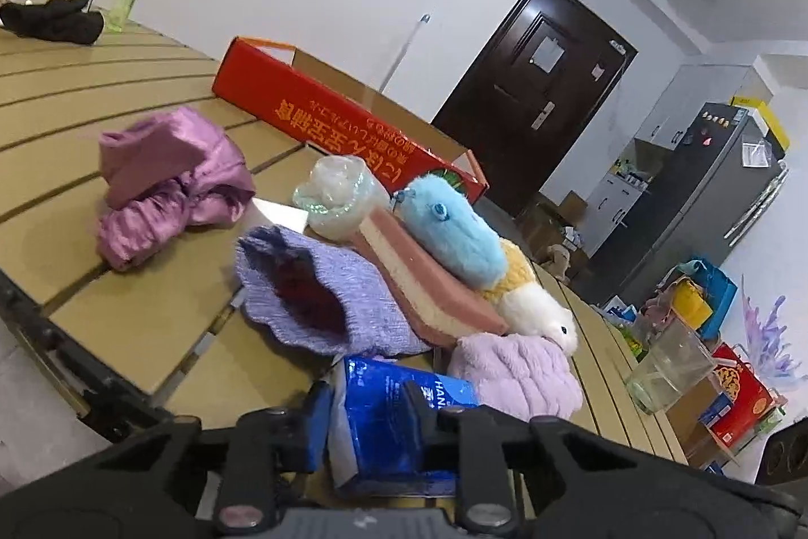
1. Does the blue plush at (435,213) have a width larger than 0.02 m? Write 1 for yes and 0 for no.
1
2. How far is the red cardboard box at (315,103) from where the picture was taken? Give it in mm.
419 mm
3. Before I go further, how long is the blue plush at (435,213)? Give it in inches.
3.3 in
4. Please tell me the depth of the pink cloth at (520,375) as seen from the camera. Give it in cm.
22.5 cm
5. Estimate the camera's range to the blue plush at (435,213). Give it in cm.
24.6 cm
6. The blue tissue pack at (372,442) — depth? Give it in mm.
139 mm
